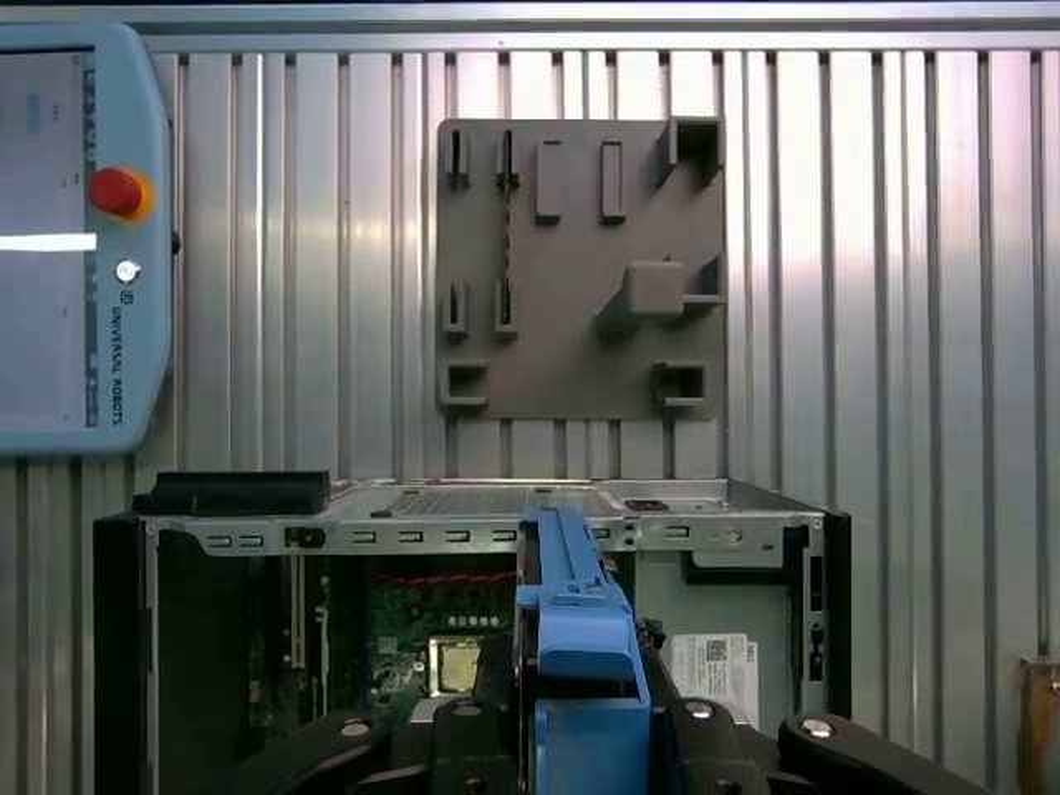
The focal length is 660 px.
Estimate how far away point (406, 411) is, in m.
0.48
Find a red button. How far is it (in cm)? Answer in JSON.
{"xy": [116, 191], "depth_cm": 41.7}
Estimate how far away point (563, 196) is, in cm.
46.9
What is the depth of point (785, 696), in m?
0.32
